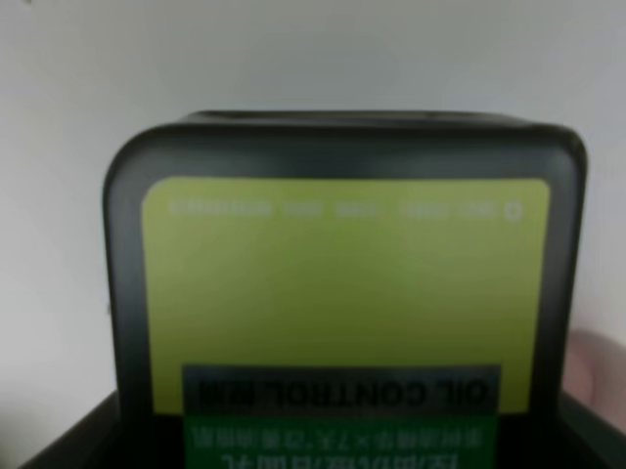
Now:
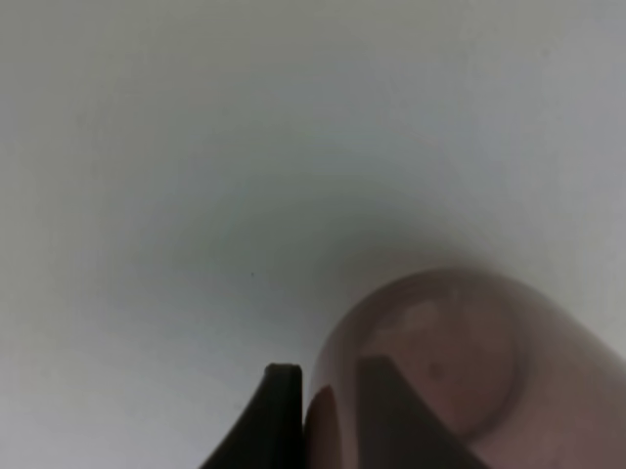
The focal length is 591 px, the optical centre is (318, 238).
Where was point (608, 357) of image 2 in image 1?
out of view
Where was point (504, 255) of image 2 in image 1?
[600, 315]
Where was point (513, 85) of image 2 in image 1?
out of view
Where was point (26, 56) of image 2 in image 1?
[367, 96]
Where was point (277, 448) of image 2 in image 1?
on the gripper
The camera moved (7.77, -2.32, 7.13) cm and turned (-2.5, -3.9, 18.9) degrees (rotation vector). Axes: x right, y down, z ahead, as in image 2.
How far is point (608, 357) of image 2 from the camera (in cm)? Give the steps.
Same point in image 1: out of view, so can't triangulate
Estimated depth ~ 15.7 cm
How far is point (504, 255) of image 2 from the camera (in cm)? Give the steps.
Same point in image 1: (600, 315)
Lens distortion: small
Without the rotation = (600, 315) rotated by (2.5, 3.9, -18.9) degrees = (656, 186)
Parallax in x = 656 - 504 = 152 px
Pixels from centre = 656 - 318 = 338 px
Depth = (focal length * move right - pixels from centre * move ahead) / parallax = (591 * 7.77 - 338 * 7.13) / 152 = (4592.07 - 2409.94) / 152 = 2182.13 / 152 = 14.4 cm
